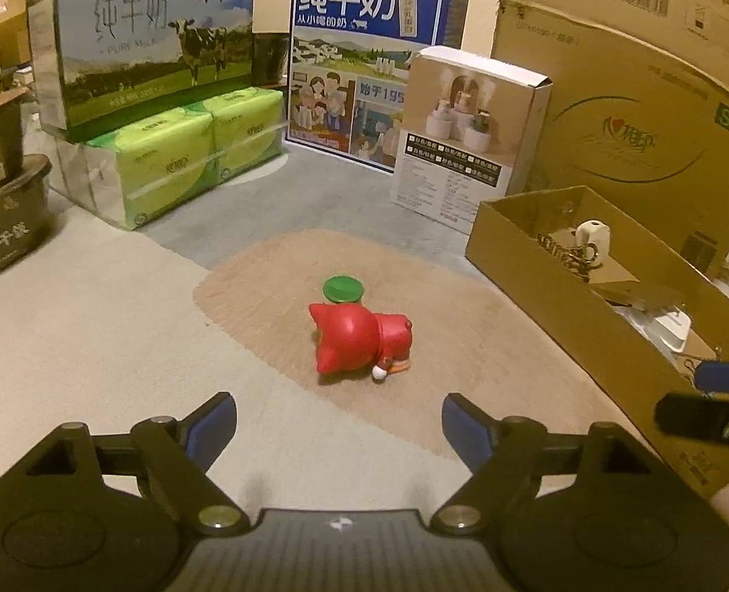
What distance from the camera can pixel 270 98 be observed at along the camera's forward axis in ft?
1.58

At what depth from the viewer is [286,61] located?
53.8 centimetres

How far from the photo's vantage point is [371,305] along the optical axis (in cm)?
34.0

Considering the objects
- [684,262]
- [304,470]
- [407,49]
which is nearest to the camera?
[304,470]

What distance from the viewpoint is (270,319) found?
0.31 metres

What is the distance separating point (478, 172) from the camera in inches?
15.81

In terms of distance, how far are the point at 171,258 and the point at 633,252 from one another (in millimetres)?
522

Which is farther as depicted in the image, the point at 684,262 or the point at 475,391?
the point at 684,262

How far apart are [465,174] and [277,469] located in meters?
0.34

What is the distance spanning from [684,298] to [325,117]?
1.758 feet

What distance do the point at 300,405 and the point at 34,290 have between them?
28.4 cm

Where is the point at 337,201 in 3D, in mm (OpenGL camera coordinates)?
(-31, 109, -464)

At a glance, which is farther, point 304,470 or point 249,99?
point 249,99

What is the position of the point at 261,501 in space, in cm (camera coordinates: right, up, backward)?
(-5.7, -11.6, -20.4)

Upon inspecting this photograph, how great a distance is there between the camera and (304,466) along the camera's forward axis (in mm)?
224

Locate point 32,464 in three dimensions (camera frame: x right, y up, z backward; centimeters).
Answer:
(-6.9, -3.5, -5.9)

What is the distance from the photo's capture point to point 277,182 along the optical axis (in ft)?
1.60

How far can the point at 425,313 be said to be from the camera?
34.0cm

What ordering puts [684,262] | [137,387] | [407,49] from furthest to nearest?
1. [407,49]
2. [684,262]
3. [137,387]

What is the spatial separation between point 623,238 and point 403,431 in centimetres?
38.7

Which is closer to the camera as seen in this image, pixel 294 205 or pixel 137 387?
pixel 137 387

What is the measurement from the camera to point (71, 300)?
0.29m

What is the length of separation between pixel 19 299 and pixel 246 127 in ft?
1.08
